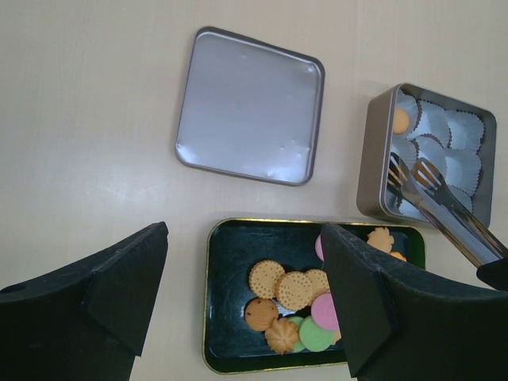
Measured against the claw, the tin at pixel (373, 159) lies right.
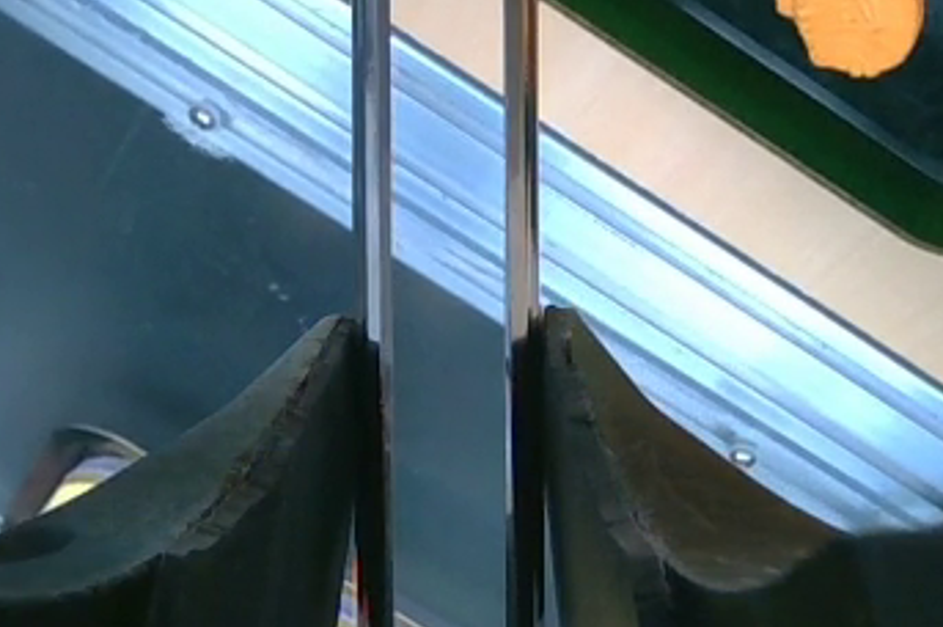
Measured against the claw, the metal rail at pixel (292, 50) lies left.
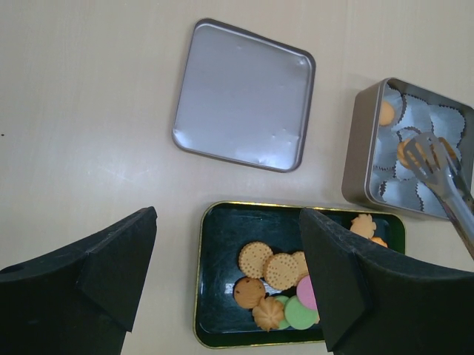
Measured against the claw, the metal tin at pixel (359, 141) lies right.
